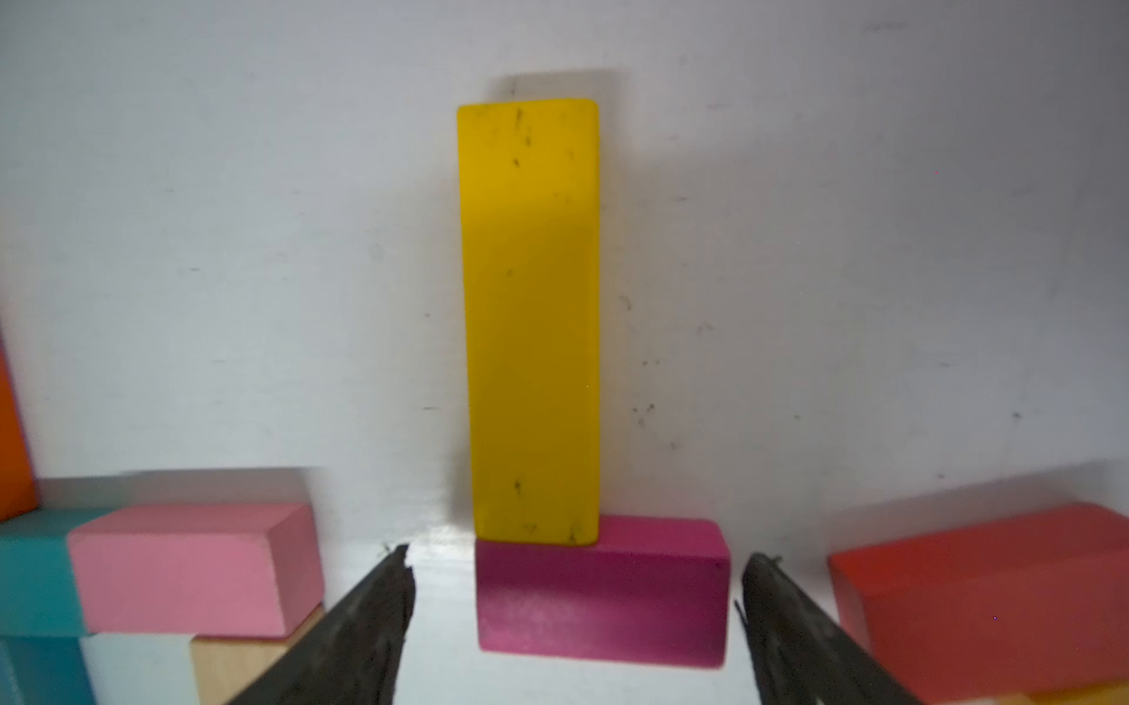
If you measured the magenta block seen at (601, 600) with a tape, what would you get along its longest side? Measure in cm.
6.1
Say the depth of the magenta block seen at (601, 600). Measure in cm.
9.6
